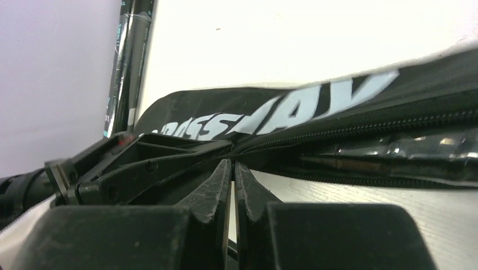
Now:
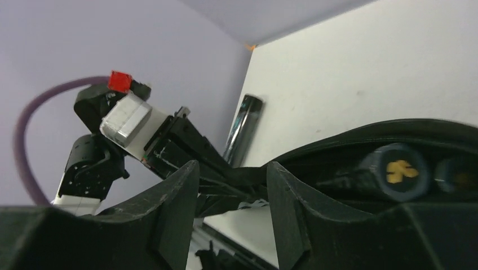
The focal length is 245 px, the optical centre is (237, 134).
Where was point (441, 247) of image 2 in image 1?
on the gripper
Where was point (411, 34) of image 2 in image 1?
out of view
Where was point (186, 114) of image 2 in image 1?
moved
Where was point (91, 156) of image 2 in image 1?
moved
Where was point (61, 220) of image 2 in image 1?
on the gripper
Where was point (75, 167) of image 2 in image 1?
moved
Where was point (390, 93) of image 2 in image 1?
out of view
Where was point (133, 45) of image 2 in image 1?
out of view
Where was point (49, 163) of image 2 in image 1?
out of view
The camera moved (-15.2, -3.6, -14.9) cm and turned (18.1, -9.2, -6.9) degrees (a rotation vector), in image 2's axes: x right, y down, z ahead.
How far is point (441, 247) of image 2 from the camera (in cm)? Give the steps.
Match in image 1: it moves with the camera, so can't triangulate
Depth: about 3.0 cm
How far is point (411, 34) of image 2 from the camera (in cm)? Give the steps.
Match in image 1: out of view, so can't triangulate
Depth: about 50.8 cm
